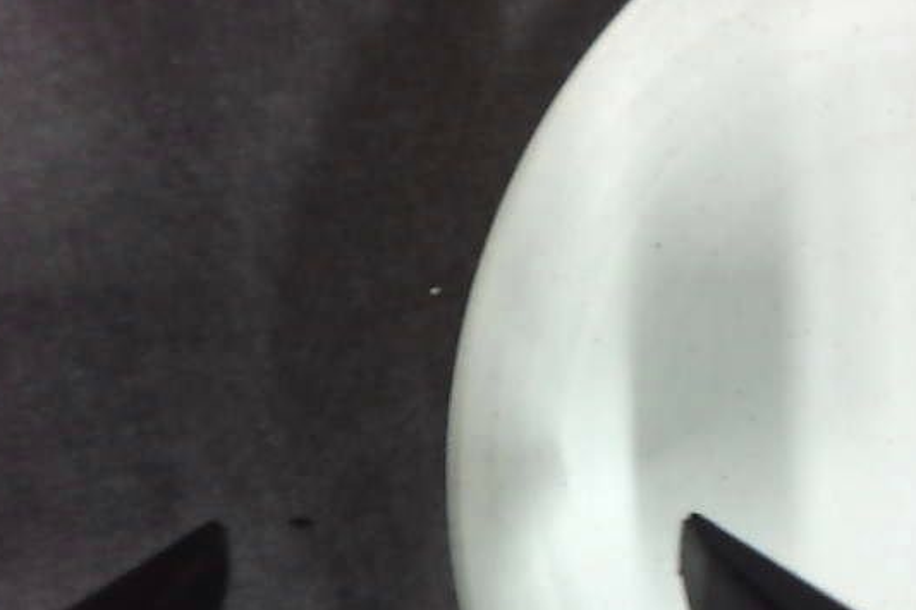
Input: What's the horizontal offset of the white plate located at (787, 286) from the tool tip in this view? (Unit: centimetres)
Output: 6.1 right
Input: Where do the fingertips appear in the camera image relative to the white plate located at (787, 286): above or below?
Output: below
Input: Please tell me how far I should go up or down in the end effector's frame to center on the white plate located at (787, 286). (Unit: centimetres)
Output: 3.1 up
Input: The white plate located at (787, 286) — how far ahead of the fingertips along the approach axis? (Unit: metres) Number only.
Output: 0.038
